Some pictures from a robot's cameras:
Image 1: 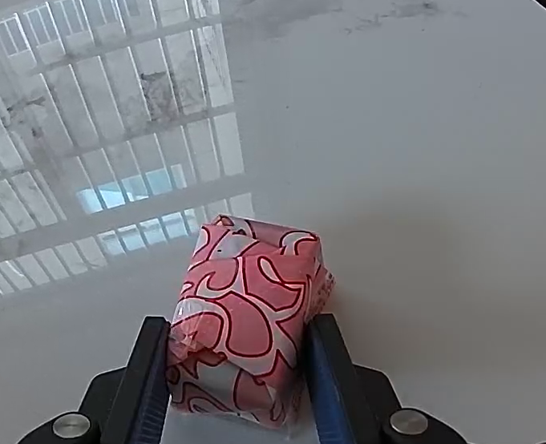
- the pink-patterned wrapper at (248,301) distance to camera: 111 mm.
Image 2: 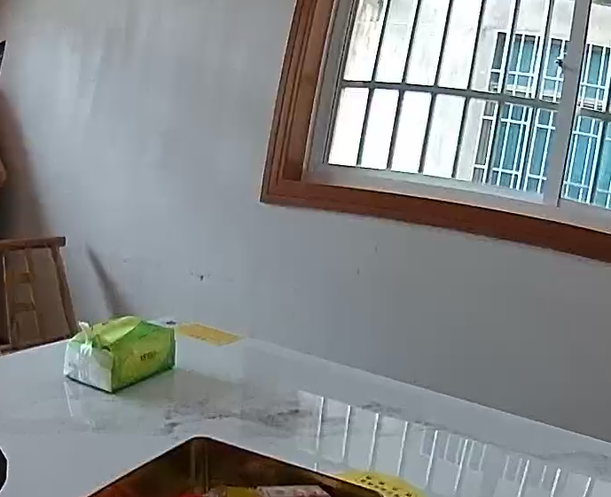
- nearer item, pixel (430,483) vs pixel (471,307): Pixel (430,483).
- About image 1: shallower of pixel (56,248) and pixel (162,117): Pixel (56,248).
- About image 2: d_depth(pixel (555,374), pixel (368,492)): 785 mm.
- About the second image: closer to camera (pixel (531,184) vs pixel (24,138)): Pixel (531,184).
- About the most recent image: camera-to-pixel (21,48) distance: 2265 mm.
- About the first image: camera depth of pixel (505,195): 159 mm.
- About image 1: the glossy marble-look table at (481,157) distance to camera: 171 mm.
